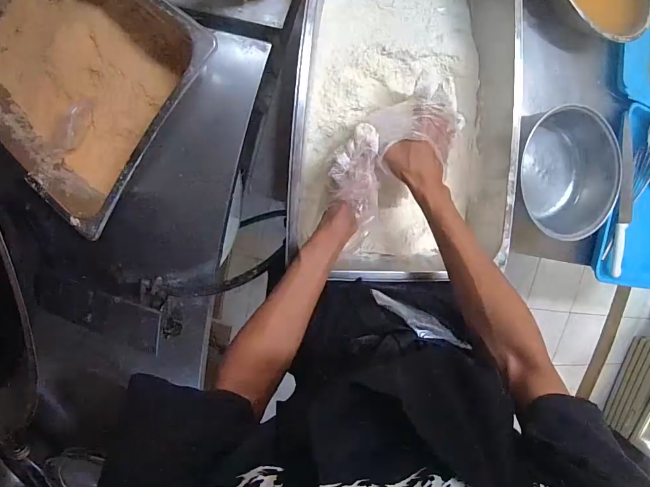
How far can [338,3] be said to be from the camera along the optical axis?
1.929ft

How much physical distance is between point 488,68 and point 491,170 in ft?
0.593

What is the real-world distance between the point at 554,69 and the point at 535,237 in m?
0.414

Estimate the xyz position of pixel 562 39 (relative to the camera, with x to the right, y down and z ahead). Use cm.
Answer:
(48.8, -41.5, 65.2)

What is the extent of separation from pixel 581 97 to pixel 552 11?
0.200 meters

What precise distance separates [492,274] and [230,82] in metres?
0.476

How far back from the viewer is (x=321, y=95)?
23.15 inches

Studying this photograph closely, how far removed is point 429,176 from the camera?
0.497m

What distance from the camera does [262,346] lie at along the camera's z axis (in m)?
0.439

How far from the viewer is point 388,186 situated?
609mm

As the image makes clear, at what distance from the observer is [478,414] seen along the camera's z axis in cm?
33.0

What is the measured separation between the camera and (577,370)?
1.744 metres

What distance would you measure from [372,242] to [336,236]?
0.126 metres

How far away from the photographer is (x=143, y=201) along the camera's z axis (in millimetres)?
613

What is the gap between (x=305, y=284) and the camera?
0.470 m

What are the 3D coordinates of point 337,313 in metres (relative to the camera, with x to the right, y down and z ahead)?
(0.014, 0.090, 0.511)

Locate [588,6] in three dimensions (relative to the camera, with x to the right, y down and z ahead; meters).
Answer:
(0.473, -0.421, 0.520)
